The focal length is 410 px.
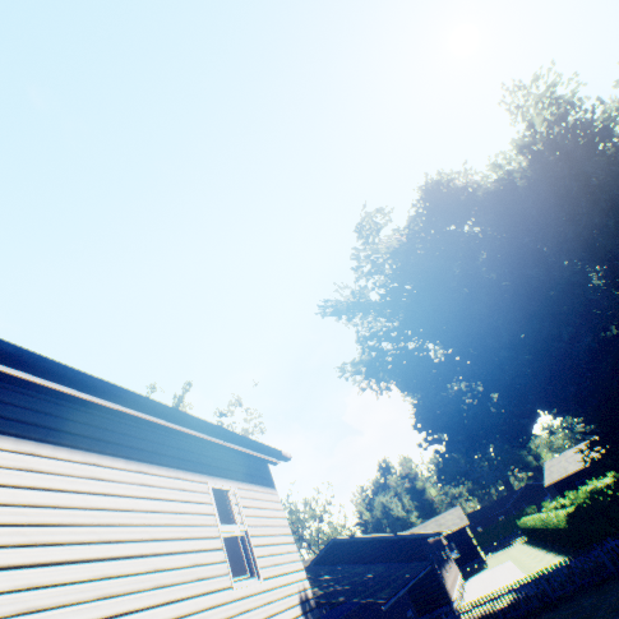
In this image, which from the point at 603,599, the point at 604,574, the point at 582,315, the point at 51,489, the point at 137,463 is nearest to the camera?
the point at 51,489

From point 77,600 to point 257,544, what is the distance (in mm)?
4107

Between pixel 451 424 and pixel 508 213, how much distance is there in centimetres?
1626

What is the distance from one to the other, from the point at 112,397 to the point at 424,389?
32.7m

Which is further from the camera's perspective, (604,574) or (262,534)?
(604,574)

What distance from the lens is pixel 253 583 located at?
6546 millimetres

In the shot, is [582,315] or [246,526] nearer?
[246,526]

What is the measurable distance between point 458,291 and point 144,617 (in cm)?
2807

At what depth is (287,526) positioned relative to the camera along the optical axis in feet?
29.5

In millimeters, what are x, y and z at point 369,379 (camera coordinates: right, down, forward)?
(4987, 5924, 35571)

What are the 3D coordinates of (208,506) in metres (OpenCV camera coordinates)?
(-1.62, 3.11, 6.51)

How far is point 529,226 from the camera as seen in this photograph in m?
27.2

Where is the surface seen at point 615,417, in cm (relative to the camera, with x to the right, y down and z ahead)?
(1969, 695, 2812)

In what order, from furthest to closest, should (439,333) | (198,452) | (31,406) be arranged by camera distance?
1. (439,333)
2. (198,452)
3. (31,406)

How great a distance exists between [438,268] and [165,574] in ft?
100

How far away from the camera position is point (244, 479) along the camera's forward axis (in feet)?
26.9

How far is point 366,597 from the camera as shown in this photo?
8.41m

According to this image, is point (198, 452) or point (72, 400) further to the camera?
point (198, 452)

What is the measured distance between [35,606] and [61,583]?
31cm

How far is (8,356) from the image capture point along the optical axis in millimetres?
3820

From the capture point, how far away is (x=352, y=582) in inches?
438

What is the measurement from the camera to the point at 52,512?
3.89 m

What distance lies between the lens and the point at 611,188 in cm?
2584
